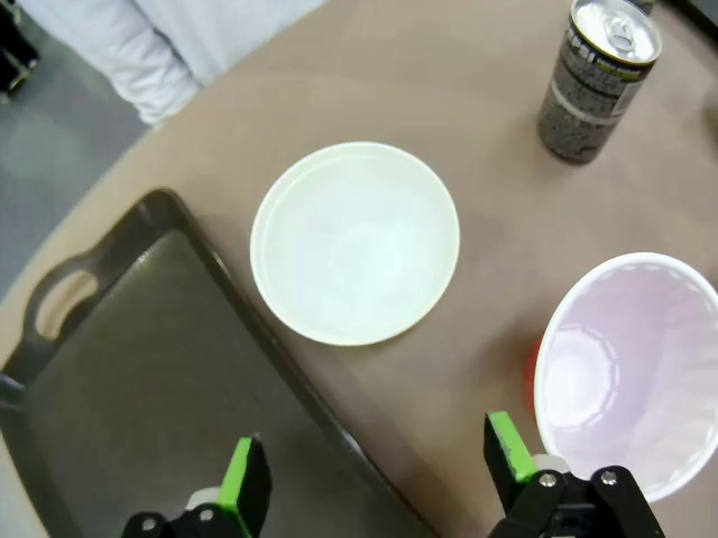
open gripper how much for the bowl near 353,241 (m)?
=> Looks like 0.112 m.
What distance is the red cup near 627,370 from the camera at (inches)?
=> Somewhere near 8.0 in.
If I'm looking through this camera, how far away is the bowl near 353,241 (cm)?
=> Somewhere near 25.1 cm.
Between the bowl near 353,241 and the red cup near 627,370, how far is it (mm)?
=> It comes to 188 mm.
